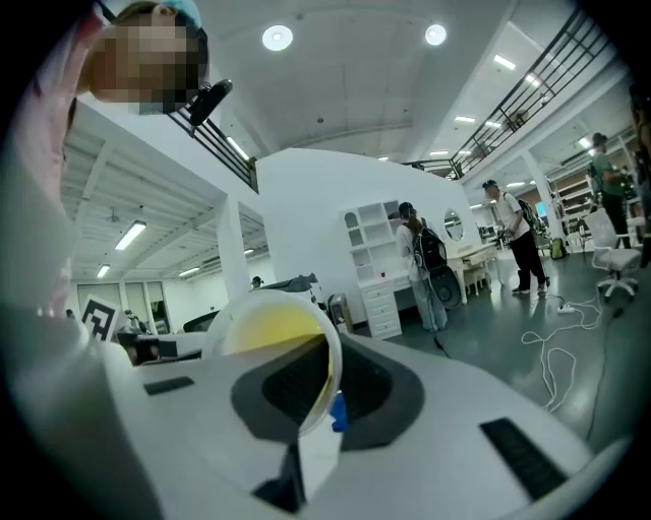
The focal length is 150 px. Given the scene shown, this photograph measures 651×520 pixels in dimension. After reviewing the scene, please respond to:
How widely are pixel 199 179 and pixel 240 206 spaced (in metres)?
0.771

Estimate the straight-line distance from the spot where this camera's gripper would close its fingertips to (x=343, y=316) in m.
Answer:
1.753

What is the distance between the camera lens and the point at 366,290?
72.01 inches

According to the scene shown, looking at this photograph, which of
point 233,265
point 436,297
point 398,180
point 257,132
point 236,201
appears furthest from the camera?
point 257,132

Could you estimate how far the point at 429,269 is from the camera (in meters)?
1.437

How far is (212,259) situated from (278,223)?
11.707ft

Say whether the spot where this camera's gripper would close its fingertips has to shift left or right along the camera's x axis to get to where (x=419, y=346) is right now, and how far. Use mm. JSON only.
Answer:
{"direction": "right", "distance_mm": 951}

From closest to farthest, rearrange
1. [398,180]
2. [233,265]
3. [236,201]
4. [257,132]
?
[233,265], [236,201], [398,180], [257,132]

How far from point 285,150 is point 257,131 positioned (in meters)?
1.639

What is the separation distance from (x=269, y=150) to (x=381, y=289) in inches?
188.88

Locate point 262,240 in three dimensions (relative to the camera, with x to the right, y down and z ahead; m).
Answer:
(-1.927, -0.497, 4.045)

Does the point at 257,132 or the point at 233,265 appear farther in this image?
the point at 257,132

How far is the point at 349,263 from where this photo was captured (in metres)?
2.374

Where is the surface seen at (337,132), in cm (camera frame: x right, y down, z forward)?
(20.1, -481.5, 489.4)

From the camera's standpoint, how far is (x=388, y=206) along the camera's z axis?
88.92 inches

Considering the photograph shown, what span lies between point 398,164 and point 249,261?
193.57 inches

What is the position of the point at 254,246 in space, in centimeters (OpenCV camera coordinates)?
(-234.2, -35.4, 435.0)

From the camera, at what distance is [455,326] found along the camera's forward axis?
145.0cm

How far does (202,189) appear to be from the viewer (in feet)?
4.733

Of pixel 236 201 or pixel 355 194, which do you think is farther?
pixel 355 194

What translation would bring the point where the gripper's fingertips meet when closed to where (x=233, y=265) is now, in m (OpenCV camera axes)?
(-1.155, 0.038, 1.516)

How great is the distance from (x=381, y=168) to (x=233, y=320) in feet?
9.965

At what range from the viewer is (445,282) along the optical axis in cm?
140.9

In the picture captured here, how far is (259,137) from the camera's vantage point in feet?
10.713

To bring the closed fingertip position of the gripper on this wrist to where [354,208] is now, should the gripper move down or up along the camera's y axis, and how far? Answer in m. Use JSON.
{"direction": "up", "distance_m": 0.807}

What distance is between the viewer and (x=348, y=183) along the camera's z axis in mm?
2461

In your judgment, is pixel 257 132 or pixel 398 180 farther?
pixel 257 132
